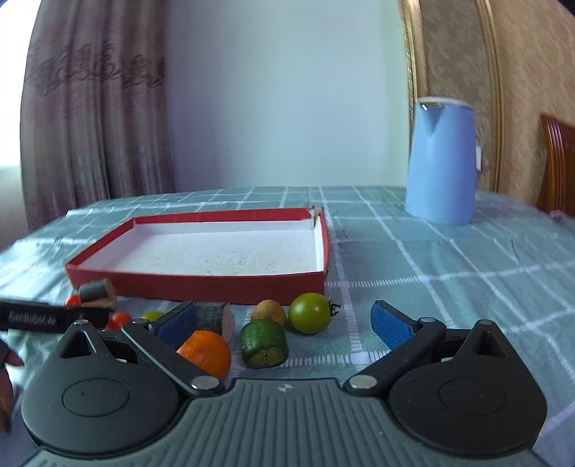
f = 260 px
Q: Does the surface at (360, 14) fall at a range of less than 56 centimeters from the camera? Answer yes or no.
A: no
Q: So how far away from us is the surface at (430, 227) in this picture? Answer in a sentence.
A: It's about 41.5 centimeters away.
Q: the depth at the surface at (249, 126)? Tell me briefly.
A: Approximately 119.4 centimeters.
Q: Work out how far the surface at (442, 92) is from the camera's viewpoint. Answer in a sentence.
A: It's about 78.0 centimeters away.
Q: What depth would a depth sensor at the camera report for the surface at (467, 379)? Tell me briefly.
A: Maybe 4.9 centimeters.
